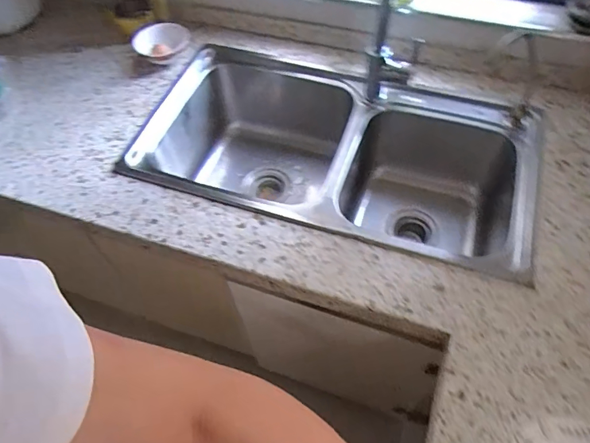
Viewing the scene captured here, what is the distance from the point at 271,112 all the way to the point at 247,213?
41.2 cm

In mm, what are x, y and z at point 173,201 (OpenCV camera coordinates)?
(-215, -36, 778)

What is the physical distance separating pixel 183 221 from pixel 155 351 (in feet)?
1.580

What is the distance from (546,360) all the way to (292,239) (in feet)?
1.324

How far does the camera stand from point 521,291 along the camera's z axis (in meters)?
0.663

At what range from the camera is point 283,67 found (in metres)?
0.975

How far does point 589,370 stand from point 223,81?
876 mm

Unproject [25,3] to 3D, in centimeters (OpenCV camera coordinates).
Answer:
(-59.1, -47.9, 96.5)

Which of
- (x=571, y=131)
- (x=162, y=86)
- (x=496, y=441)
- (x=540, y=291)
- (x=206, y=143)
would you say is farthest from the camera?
(x=206, y=143)

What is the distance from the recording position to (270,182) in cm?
107.8

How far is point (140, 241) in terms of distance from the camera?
0.751 metres

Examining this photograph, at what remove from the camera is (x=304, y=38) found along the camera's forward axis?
99.6 centimetres

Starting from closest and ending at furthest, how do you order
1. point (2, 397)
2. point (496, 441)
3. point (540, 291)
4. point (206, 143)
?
1. point (2, 397)
2. point (496, 441)
3. point (540, 291)
4. point (206, 143)

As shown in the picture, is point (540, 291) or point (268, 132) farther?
point (268, 132)

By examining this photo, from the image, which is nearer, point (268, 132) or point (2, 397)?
point (2, 397)

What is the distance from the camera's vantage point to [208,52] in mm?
984

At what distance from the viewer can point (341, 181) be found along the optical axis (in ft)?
2.695

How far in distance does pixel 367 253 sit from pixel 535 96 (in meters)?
0.484

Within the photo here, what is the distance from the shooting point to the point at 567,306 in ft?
2.113

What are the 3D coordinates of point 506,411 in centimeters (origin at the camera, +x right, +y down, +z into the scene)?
(27.5, 24.7, 57.2)

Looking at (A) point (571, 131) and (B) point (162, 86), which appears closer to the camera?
(A) point (571, 131)

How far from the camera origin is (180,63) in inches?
38.27

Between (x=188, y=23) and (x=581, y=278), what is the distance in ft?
3.117
